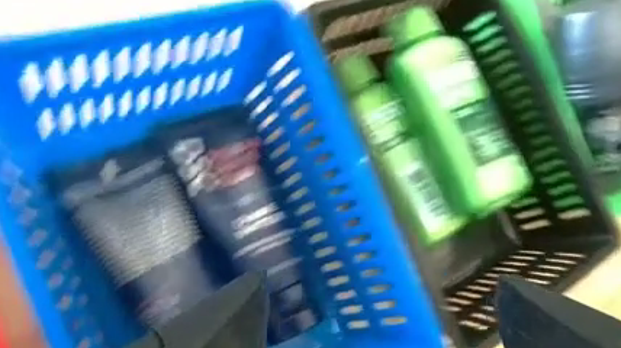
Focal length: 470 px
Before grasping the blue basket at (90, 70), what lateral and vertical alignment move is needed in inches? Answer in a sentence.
To aim the arm at the blue basket at (90, 70), jog it 3.6in left and 1.8in up.
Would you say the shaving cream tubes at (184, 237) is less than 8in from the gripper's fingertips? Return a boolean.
True
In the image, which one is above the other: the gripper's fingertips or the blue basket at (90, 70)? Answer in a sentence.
In the image, the blue basket at (90, 70) is above the gripper's fingertips.
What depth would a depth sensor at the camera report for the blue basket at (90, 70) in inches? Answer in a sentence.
The picture puts the blue basket at (90, 70) at a depth of 5.9in.
